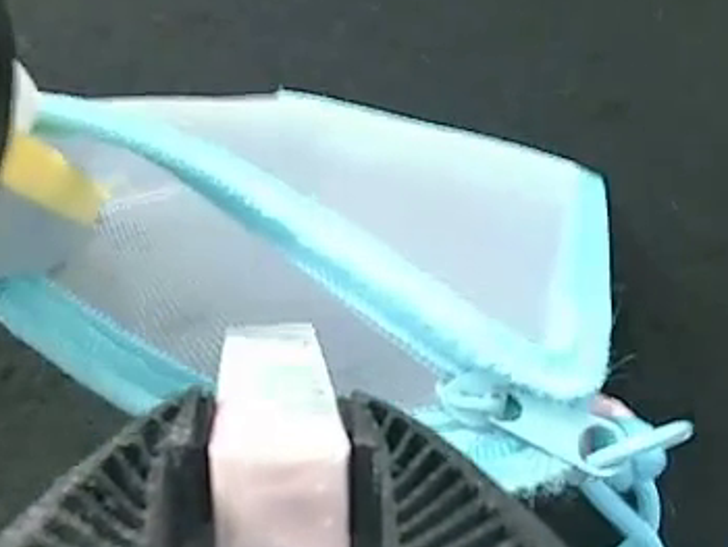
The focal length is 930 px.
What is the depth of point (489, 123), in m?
0.362
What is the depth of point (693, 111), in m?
0.367
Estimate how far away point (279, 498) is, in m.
0.122
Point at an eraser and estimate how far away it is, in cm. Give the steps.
Location: (279, 431)
Edge pixels: (209, 449), (350, 449)
Apparent size = 350 - 209 = 141 px
Real size: about 1.8 cm
Depth = focal length * real size / apparent size = 930 * 1.8 / 141 = 11.9 cm
